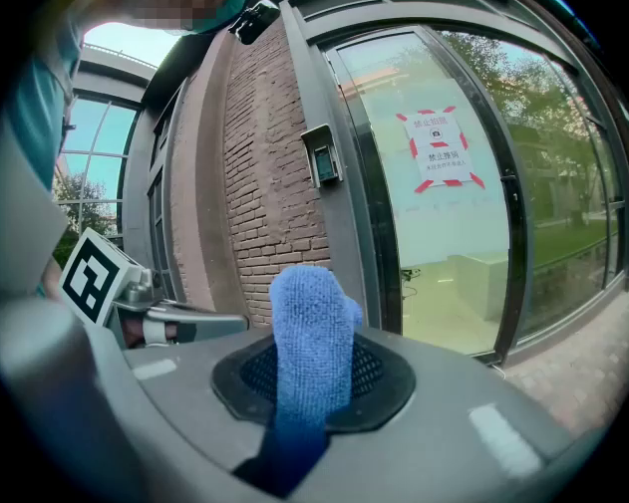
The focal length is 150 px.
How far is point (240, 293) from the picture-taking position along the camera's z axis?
111.1 centimetres

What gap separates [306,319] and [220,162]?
4.750 feet

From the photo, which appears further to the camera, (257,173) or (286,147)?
(257,173)

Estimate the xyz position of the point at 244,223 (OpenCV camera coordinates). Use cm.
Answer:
(-49.7, -19.7, 100.6)

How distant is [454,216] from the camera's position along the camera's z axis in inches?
22.04

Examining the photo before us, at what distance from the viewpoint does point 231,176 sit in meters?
1.010

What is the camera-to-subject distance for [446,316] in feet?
2.065

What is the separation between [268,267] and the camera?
0.972m

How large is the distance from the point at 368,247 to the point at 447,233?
40.4 cm

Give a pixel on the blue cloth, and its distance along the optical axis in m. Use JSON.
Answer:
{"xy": [310, 332], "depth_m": 0.065}

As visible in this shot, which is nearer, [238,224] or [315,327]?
[315,327]

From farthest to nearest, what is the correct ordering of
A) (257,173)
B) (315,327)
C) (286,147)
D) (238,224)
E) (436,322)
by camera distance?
1. (238,224)
2. (257,173)
3. (286,147)
4. (436,322)
5. (315,327)

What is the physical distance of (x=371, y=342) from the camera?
0.215 ft

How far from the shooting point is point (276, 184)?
86.7cm

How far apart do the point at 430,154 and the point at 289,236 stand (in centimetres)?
88.3

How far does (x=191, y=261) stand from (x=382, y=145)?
1.490 metres

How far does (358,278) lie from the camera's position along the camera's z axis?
63.1cm

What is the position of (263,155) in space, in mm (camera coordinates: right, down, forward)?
(-342, -639, 878)
